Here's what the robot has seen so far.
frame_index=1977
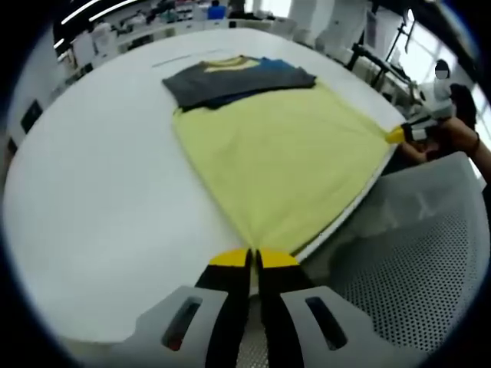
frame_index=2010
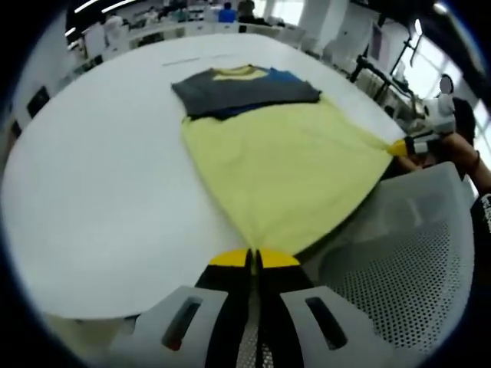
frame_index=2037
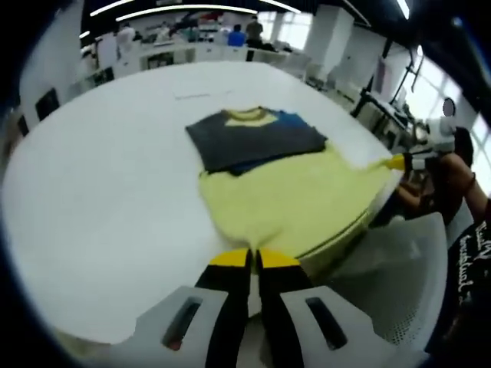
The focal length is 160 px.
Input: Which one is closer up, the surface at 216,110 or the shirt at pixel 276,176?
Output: shirt at pixel 276,176
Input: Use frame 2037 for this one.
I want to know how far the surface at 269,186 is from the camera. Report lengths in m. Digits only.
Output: 0.277
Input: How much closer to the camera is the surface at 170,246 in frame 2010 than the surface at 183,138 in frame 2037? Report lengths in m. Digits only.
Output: 0.188
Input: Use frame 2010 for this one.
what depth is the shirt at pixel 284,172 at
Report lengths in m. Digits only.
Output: 0.176
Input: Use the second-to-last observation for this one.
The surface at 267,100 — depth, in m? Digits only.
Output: 0.284
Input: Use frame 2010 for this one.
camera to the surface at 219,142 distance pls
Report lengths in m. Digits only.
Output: 0.194
